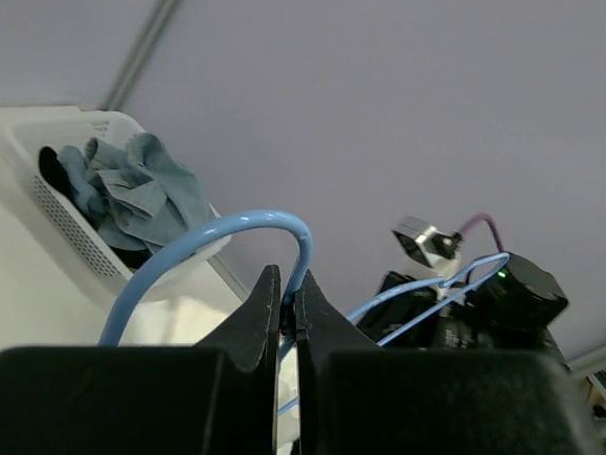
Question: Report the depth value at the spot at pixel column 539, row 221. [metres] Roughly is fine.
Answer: It's 0.68 metres away.

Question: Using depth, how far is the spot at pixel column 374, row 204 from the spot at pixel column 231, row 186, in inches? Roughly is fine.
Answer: About 13 inches, straight-line.

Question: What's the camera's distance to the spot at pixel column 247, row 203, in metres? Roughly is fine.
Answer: About 0.90 metres from the camera.

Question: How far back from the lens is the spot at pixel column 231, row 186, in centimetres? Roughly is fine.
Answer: 90 centimetres from the camera.

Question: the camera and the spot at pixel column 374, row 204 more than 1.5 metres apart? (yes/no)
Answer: no

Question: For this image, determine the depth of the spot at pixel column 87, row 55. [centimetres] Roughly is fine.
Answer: About 80 centimetres.

